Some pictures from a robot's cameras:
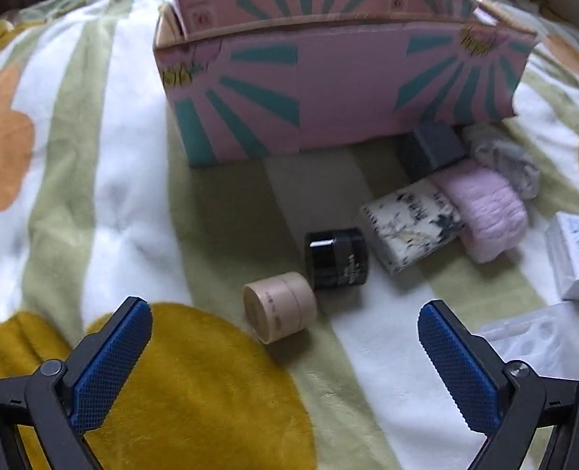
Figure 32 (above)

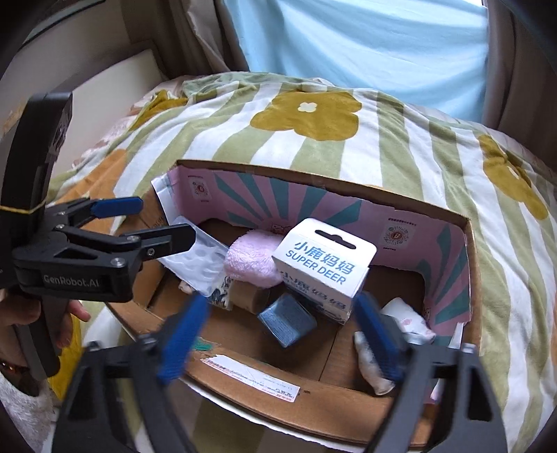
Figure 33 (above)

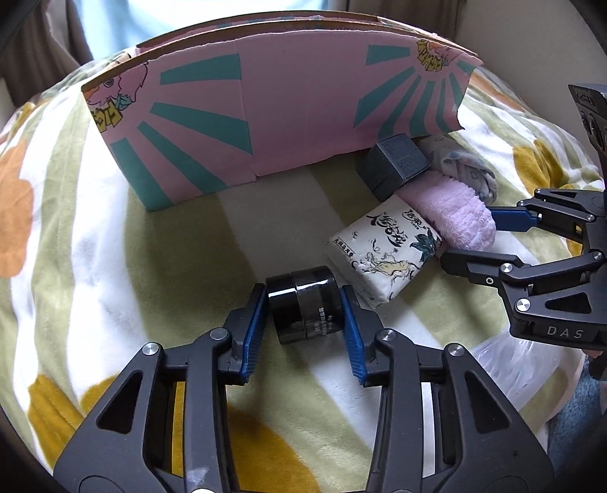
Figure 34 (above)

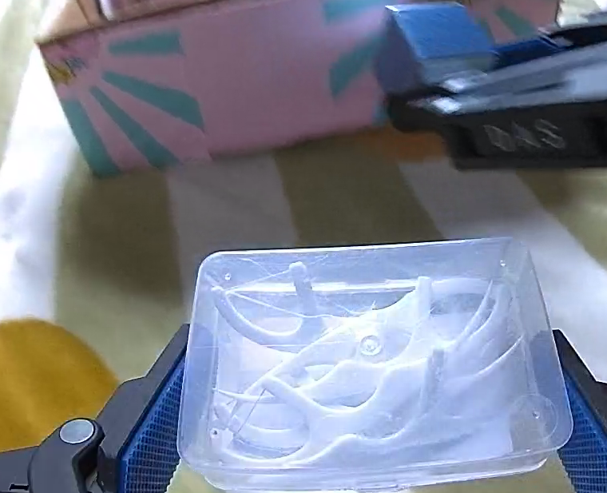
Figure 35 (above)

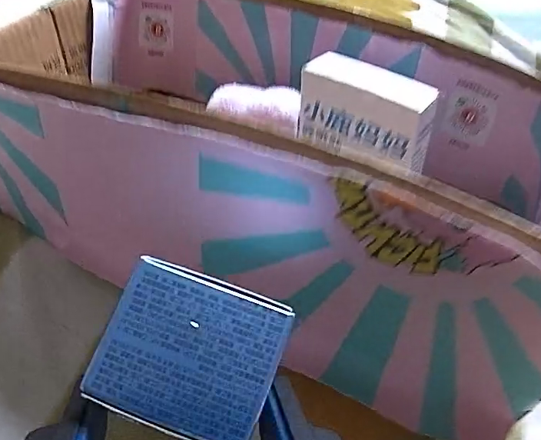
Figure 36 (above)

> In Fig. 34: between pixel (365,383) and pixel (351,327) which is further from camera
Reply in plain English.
Pixel (351,327) is the more distant one.
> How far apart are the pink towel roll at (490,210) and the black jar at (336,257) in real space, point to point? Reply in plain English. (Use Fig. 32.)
Just about 4.4 inches.
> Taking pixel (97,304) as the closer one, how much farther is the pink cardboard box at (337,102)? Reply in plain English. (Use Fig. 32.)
1.7 inches, approximately.
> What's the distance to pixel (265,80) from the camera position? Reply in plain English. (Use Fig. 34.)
It's about 4.1 inches away.
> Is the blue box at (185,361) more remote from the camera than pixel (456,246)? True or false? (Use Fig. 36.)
False
